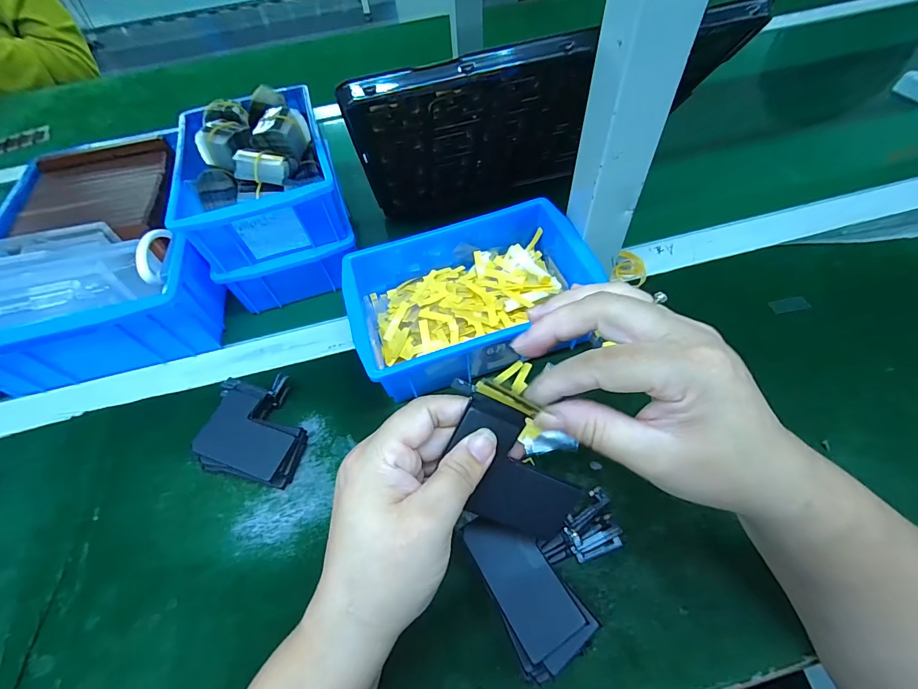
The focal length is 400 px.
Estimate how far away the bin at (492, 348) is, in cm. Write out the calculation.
Endpoints: (351, 336), (595, 255)
Physical size: about 22.7 cm
Size in the image = sqrt((595 - 351)^2 + (336 - 255)^2) = 257 px
Distance from the camera = focal length * physical size / size in the image = 400 * 22.7 / 257 = 35.3 cm
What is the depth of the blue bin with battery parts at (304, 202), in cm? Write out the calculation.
Endpoints: (165, 223), (335, 176)
Physical size: about 16.9 cm
Size in the image = sqrt((335 - 165)^2 + (223 - 176)^2) = 176 px
Distance from the camera = focal length * physical size / size in the image = 400 * 16.9 / 176 = 38.4 cm
